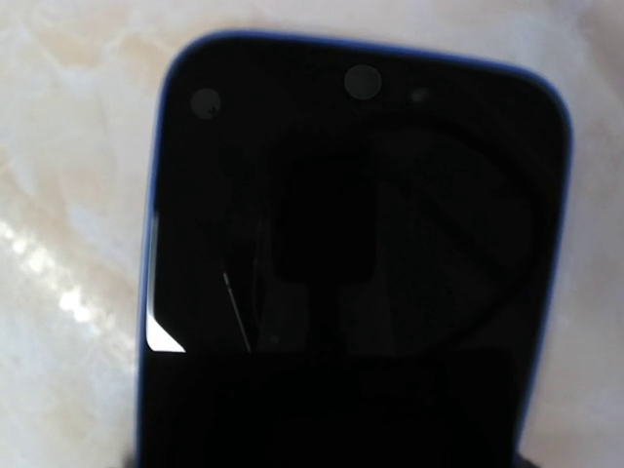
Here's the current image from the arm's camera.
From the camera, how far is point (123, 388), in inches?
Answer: I'd say 3.6 in.
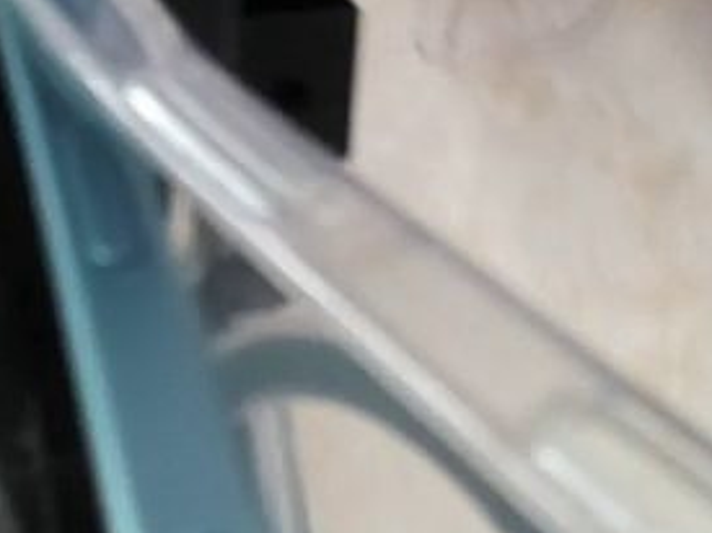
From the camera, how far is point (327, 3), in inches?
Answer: I'd say 7.0 in.
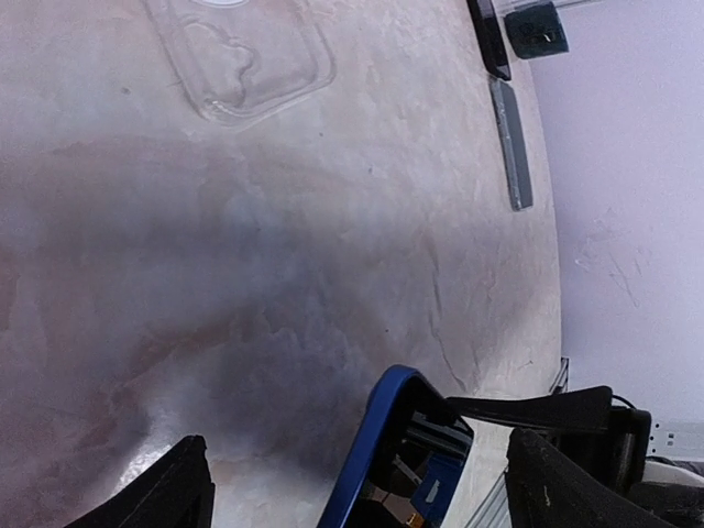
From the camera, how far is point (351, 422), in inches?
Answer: I'd say 6.9 in.
